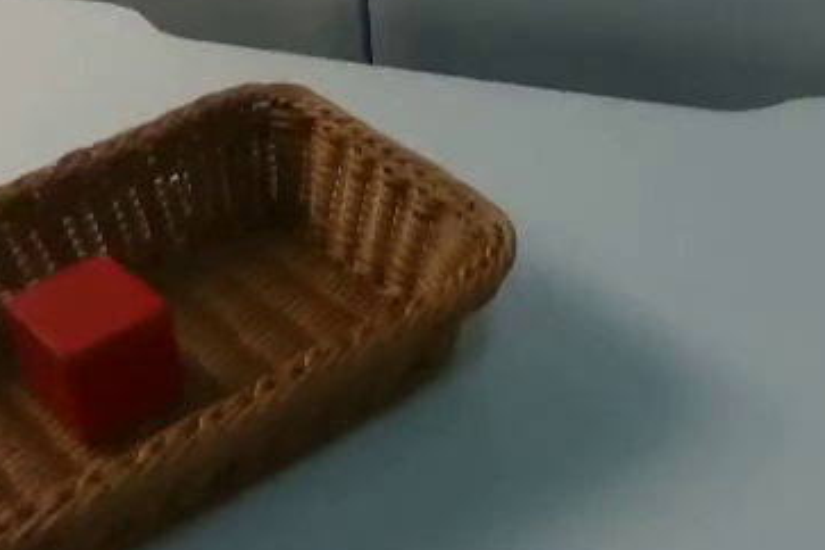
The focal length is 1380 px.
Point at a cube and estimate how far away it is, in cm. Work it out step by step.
Pixel: (94, 335)
Opposite edges: (60, 271), (135, 421)
Size in pixels = sqrt((135 - 60)**2 + (421 - 271)**2) = 168 px
Physical size ~ 7.1 cm
Depth = focal length * physical size / size in pixels = 1380 * 7.1 / 168 = 58.3 cm
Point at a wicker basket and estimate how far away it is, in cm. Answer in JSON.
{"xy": [321, 260], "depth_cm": 66.8}
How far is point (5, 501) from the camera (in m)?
0.558
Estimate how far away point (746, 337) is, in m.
0.623
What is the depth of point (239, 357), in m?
0.617
